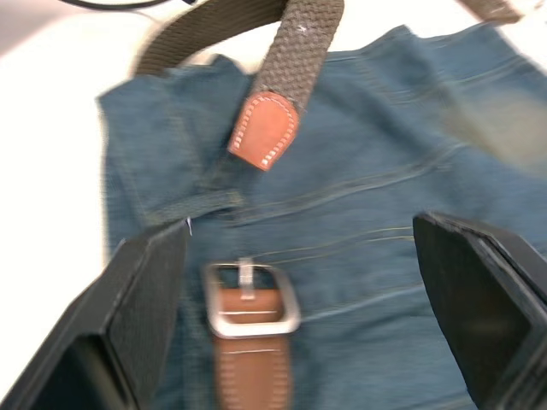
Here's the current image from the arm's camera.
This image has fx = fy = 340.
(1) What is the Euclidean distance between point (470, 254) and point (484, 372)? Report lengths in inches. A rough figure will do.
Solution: 1
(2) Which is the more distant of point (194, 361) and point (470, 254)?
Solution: point (194, 361)
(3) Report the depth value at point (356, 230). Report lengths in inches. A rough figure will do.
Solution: 8
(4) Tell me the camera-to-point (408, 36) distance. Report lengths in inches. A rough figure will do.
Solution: 14
